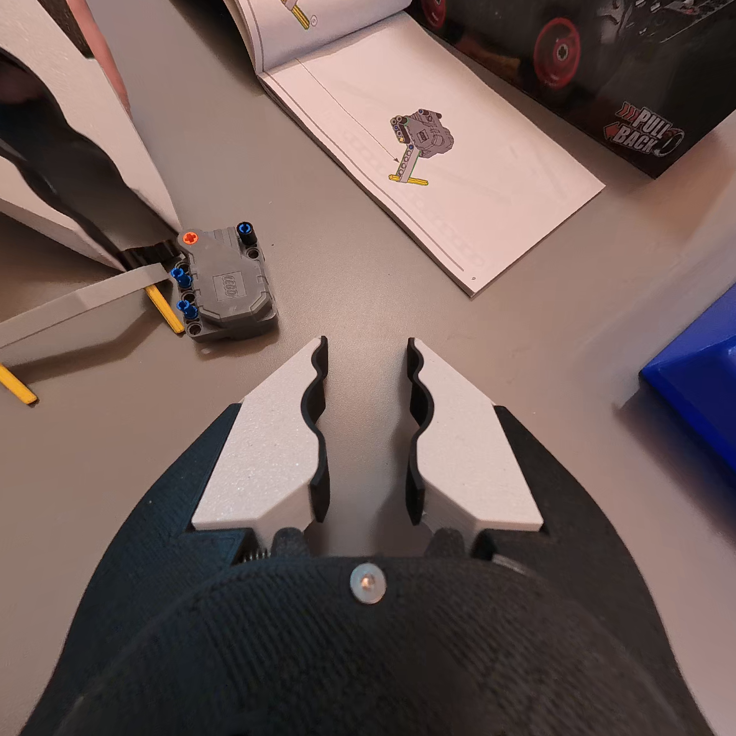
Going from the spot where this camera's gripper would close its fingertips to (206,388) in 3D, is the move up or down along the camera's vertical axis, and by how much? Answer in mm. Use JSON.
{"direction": "down", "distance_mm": 24}

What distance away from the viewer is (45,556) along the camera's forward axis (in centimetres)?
12.1

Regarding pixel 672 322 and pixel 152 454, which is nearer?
pixel 152 454

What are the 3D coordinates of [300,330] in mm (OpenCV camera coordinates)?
(-34, -19, 157)

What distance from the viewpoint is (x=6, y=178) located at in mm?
120

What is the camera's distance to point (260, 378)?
0.486 feet

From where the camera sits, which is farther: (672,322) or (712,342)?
(672,322)

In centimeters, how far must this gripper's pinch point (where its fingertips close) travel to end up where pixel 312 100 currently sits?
16.5

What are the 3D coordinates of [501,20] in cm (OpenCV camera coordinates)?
(8.7, -22.5, 20.0)

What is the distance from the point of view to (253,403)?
0.302ft

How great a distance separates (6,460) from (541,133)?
341 mm

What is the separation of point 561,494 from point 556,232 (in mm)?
178

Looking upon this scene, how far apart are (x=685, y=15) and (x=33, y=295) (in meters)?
0.35

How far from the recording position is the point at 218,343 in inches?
5.94

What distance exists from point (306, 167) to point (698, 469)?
0.874 feet

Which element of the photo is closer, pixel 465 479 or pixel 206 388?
pixel 465 479

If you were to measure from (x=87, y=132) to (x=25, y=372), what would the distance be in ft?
0.35

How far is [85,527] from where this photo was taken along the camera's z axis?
0.409 feet

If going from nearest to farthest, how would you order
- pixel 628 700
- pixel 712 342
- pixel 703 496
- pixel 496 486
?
pixel 628 700
pixel 496 486
pixel 712 342
pixel 703 496

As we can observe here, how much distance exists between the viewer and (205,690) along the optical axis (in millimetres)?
39

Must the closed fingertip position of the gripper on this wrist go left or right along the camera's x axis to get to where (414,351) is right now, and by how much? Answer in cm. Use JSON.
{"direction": "right", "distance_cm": 1.8}

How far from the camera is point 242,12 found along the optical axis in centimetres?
17.0

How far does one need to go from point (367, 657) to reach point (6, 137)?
0.29m

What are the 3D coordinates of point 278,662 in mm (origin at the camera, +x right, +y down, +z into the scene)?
(-12, 40, 42)

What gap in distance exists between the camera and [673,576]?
139 mm

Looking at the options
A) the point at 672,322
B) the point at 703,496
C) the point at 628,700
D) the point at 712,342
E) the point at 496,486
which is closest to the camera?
the point at 628,700

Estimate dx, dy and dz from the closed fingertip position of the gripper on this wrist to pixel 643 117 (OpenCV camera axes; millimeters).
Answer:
(169, -139, 37)
